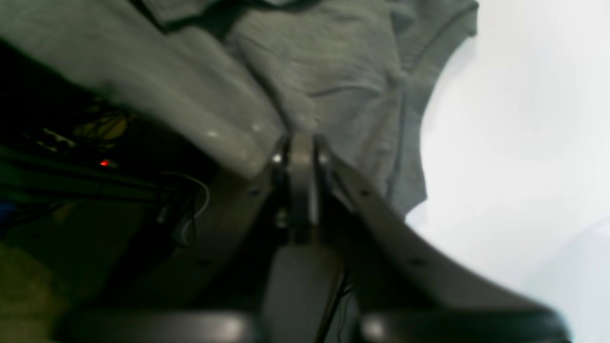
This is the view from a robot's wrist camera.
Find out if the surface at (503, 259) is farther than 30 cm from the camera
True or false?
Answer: false
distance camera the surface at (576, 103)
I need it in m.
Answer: It's roughly 0.211 m from the lens.
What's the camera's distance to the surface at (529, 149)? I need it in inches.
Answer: I'd say 8.0 in.
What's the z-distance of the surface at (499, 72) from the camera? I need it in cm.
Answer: I'd estimate 21.0 cm.
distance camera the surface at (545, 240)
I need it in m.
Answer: 0.194 m from the camera.
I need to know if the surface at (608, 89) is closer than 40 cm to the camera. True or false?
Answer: true
